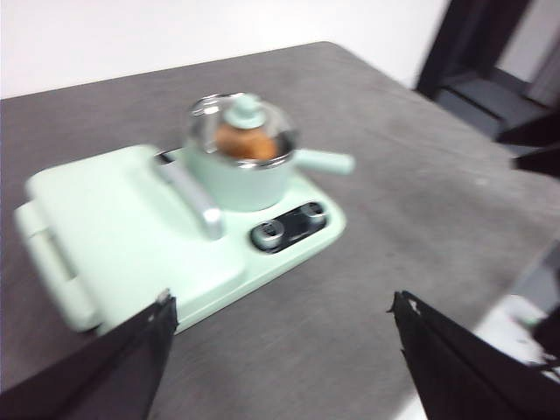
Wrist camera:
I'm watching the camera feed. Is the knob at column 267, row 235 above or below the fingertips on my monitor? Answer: above
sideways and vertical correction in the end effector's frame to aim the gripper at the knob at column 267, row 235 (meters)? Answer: left 0.026 m, down 0.136 m
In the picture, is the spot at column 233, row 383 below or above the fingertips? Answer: below
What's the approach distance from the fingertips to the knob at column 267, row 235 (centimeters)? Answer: 35.6 cm
